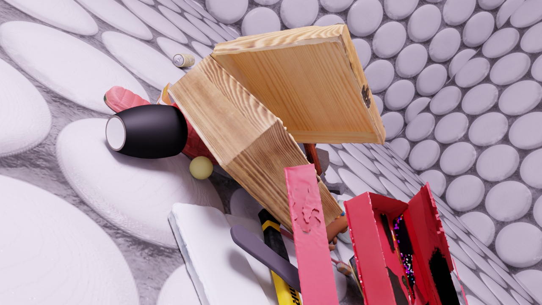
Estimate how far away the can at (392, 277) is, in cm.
76.0
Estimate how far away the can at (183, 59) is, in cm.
114.1
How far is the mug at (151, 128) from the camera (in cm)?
60.0
